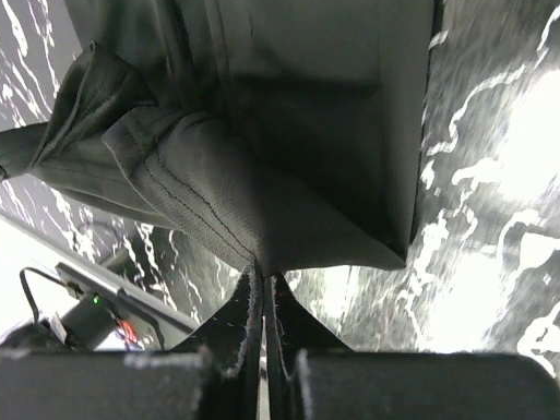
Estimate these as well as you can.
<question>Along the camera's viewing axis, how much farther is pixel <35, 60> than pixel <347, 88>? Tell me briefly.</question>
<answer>Approximately 13.2 cm.</answer>
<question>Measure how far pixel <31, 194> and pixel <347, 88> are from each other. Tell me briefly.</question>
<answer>My estimate is 46.8 cm.</answer>
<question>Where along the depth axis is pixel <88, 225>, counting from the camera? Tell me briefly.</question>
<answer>The depth is 48.1 cm.</answer>
